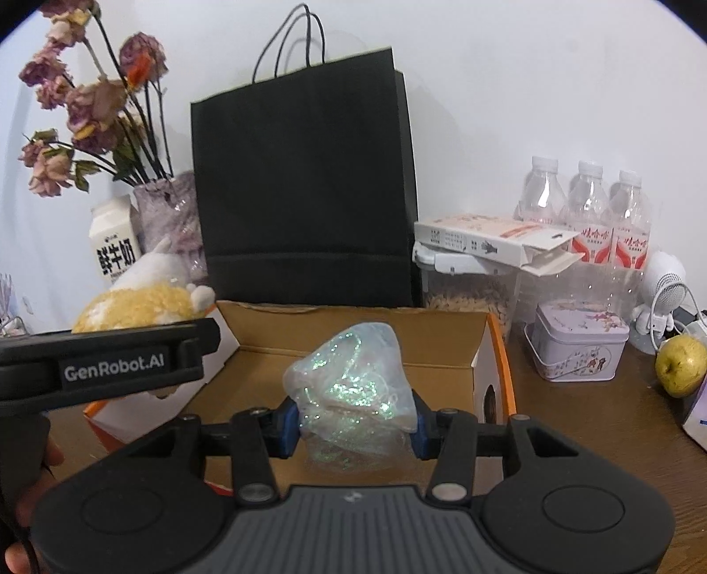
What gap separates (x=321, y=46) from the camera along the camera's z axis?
0.31 meters

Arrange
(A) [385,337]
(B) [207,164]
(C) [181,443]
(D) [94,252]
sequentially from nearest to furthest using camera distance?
(C) [181,443]
(A) [385,337]
(B) [207,164]
(D) [94,252]

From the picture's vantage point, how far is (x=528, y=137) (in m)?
0.31

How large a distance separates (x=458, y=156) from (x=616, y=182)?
21.5 centimetres

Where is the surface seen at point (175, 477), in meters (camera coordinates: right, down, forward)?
(-0.037, 0.033, 0.055)

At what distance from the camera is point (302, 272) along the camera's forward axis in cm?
34.7

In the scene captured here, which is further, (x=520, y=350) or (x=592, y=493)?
(x=520, y=350)

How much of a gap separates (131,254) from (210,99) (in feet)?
0.77

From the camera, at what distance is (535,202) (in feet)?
1.07

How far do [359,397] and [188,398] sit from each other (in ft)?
0.94

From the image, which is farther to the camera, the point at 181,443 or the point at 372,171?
the point at 372,171

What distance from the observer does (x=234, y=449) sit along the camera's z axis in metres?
0.07

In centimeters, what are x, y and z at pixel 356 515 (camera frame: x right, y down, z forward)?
(0.0, 3.5, 5.0)

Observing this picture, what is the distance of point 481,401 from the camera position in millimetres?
265

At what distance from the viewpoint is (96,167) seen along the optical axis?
311mm

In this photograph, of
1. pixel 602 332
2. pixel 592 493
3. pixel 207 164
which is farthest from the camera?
pixel 207 164

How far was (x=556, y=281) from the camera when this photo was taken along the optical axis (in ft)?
1.09

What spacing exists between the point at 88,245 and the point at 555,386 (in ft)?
3.10

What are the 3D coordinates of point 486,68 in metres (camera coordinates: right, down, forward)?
(0.156, -0.296, 0.282)

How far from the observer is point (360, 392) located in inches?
4.28

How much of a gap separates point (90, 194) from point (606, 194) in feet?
3.08

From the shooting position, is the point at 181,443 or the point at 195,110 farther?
the point at 195,110

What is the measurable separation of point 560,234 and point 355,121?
214 millimetres
